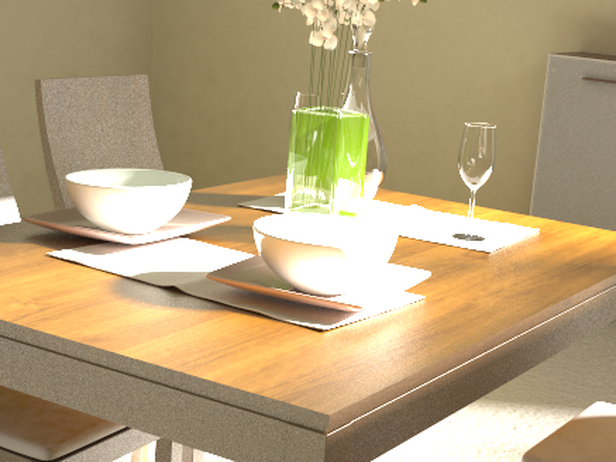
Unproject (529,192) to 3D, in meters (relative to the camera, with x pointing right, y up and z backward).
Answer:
(1.00, 0.17, -5.62)

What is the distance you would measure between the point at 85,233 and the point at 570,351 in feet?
8.90

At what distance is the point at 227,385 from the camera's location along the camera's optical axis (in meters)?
1.58

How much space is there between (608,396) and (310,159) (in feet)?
6.81

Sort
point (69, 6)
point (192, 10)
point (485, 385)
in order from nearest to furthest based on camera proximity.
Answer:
1. point (485, 385)
2. point (69, 6)
3. point (192, 10)

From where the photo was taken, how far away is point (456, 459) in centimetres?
345

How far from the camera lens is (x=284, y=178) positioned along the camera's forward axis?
122 inches

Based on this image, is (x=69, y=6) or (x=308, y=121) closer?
(x=308, y=121)

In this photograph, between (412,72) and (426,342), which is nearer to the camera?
(426,342)

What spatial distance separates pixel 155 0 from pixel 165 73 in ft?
1.24

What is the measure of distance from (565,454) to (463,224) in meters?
0.61

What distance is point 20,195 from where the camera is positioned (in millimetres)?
6047

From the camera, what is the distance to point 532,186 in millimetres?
5606

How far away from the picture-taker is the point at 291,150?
2.39 meters

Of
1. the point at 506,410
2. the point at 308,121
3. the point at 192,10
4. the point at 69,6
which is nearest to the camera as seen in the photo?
the point at 308,121

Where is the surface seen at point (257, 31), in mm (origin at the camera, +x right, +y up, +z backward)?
(-251, 991, -6309)

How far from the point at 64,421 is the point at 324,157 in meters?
0.68

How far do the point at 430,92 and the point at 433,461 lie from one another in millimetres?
2728

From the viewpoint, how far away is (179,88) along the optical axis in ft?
21.7

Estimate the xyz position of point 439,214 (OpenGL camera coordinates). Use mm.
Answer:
(290, 35, -2758)

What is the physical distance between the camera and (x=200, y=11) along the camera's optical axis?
6.48m

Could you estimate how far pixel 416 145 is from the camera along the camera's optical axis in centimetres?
590

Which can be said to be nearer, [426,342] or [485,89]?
[426,342]
